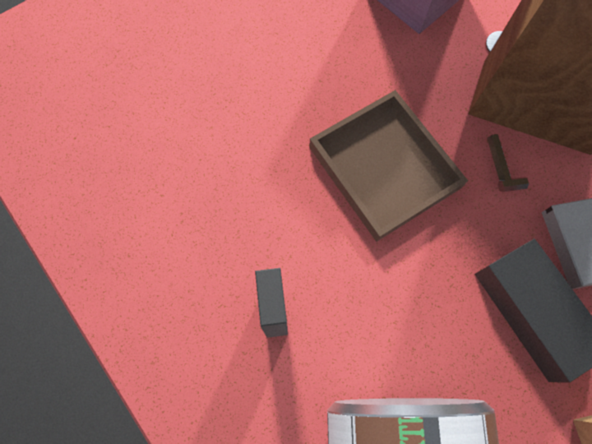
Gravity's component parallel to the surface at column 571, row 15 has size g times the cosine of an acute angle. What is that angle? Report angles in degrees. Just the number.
0
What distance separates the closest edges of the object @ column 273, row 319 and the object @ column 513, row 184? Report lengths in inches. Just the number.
6.6
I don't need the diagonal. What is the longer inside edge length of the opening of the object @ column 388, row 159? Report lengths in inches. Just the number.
3.0
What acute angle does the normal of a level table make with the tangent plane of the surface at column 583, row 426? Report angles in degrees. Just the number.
0
